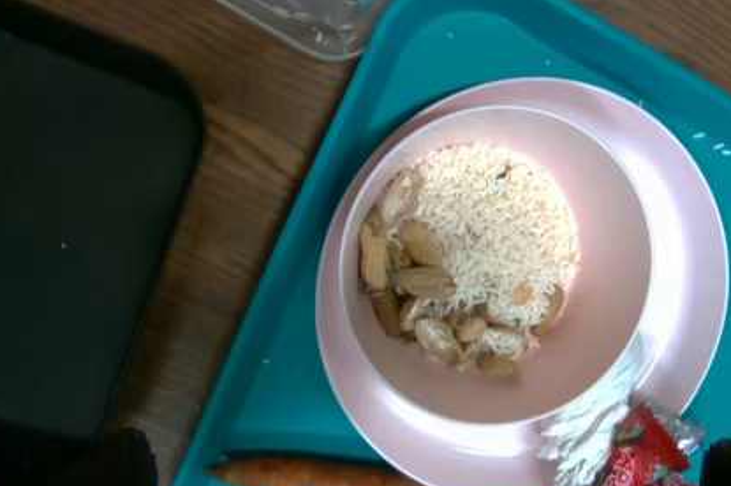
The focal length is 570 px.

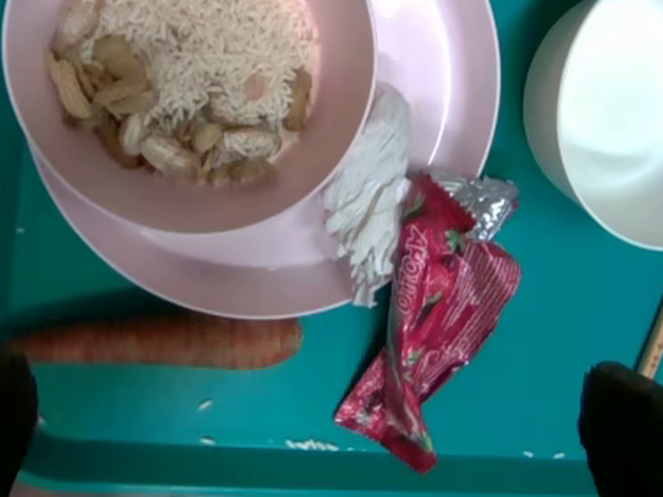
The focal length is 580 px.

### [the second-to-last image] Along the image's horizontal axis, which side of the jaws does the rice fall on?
right

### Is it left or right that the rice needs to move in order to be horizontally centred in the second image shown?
right

